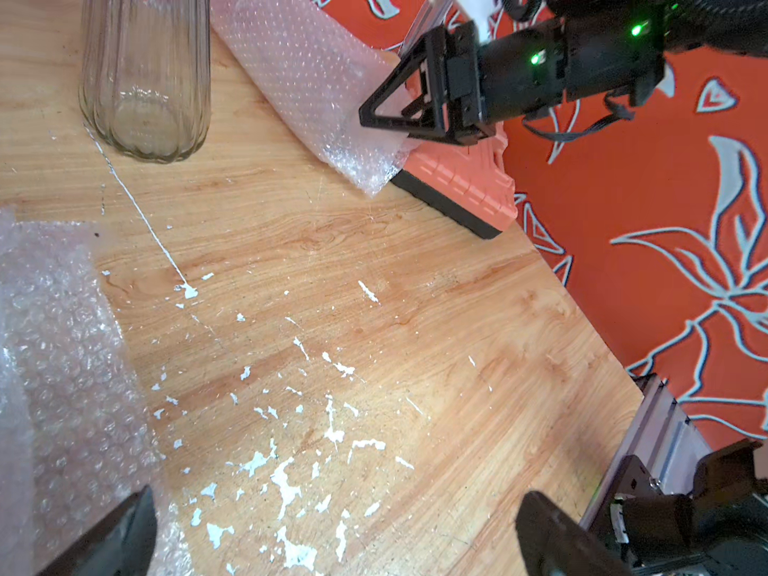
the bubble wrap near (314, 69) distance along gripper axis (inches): 14.5
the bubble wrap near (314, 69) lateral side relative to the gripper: left
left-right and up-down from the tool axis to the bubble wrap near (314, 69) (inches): left by 1.0 / up by 5.0
